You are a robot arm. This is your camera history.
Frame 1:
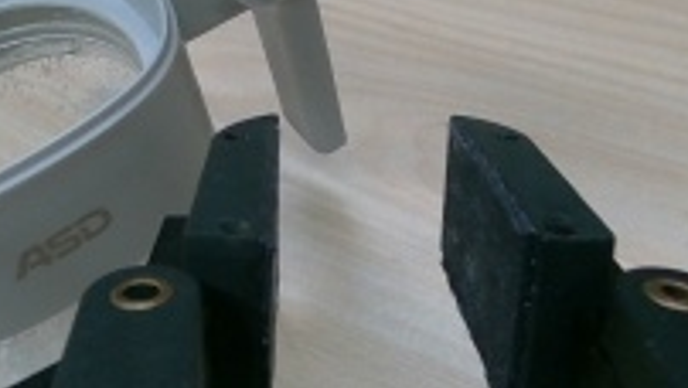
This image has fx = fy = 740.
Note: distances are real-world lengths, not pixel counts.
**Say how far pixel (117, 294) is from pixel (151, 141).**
roughly 2.2 inches

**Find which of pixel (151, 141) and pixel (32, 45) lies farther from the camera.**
pixel (32, 45)

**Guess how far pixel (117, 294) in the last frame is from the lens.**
roughly 2.8 inches

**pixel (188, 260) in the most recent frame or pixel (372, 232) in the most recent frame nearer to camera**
pixel (188, 260) in the most recent frame

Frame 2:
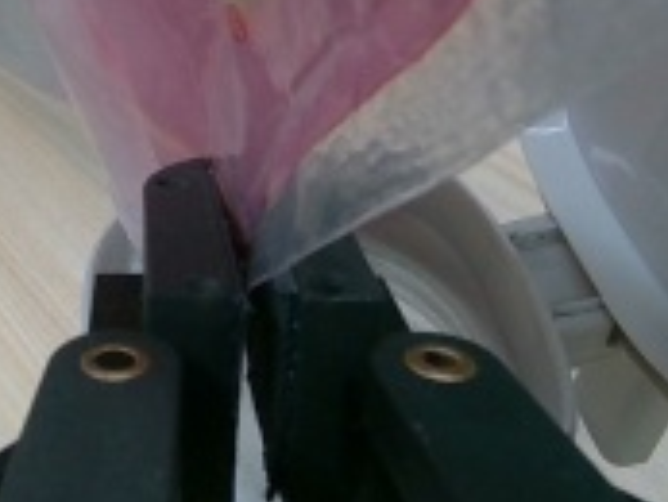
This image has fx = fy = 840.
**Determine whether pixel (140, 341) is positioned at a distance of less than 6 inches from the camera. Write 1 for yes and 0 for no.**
1

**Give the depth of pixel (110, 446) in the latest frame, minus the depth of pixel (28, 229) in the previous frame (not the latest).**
-2.2 inches

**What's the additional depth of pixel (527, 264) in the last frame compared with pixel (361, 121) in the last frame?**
roughly 2.8 inches

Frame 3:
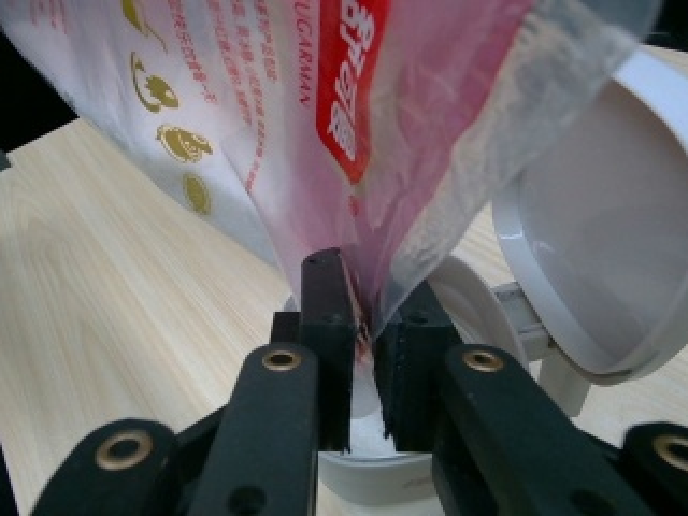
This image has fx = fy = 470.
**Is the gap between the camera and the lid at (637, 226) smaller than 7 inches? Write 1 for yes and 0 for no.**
1

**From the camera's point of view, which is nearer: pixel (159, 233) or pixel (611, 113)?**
pixel (611, 113)

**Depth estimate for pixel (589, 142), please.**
roughly 4.6 inches

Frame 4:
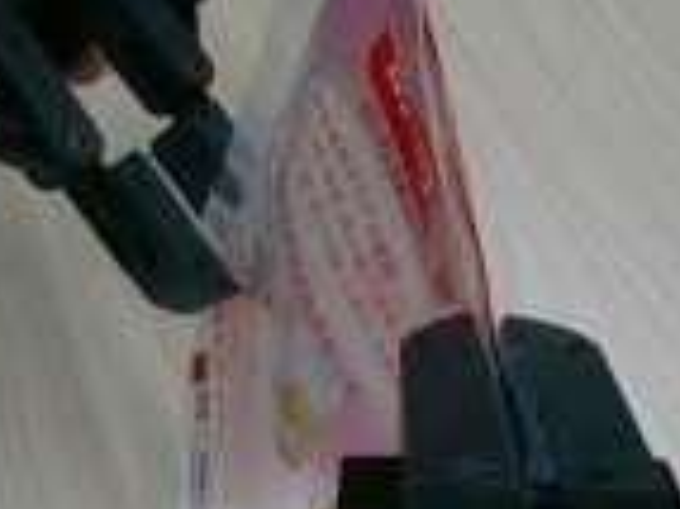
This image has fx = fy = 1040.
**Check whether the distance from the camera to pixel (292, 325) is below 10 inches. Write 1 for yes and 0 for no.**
1

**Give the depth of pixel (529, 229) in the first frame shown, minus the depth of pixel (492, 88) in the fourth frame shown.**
-13.4 inches

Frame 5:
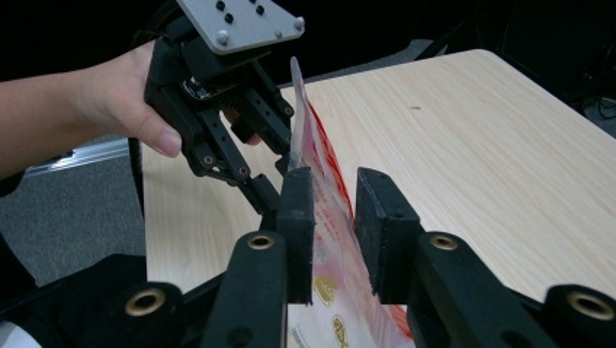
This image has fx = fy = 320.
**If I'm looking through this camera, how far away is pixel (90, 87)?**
roughly 8.5 inches

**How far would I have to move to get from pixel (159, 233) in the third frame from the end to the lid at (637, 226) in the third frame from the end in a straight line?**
roughly 13.1 inches

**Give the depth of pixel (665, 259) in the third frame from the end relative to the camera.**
roughly 4.0 inches

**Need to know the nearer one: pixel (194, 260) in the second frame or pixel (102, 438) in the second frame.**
pixel (102, 438) in the second frame

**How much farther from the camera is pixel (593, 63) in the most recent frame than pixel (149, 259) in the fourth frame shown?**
41.6 inches

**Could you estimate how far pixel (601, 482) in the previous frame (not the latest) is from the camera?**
roughly 3.1 inches

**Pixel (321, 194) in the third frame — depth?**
roughly 4.4 inches

